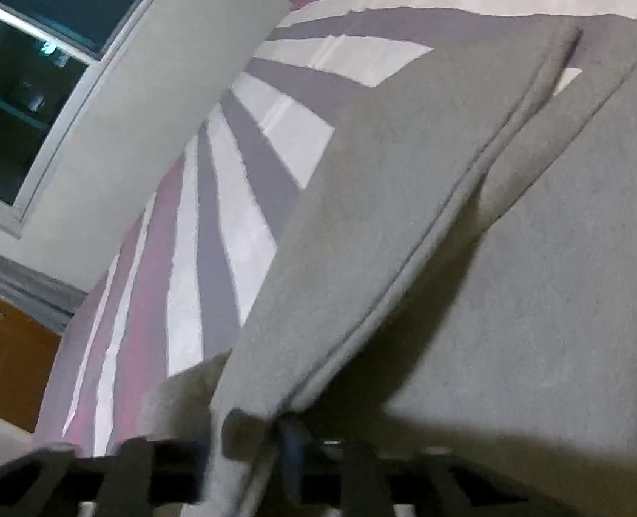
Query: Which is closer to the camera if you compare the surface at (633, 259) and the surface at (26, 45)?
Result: Of the surface at (633, 259) and the surface at (26, 45), the one in front from the camera's view is the surface at (633, 259).
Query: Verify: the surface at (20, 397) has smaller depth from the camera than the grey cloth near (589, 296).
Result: No.
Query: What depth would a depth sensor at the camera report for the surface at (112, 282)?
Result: The camera is separated from the surface at (112, 282) by 1.01m.
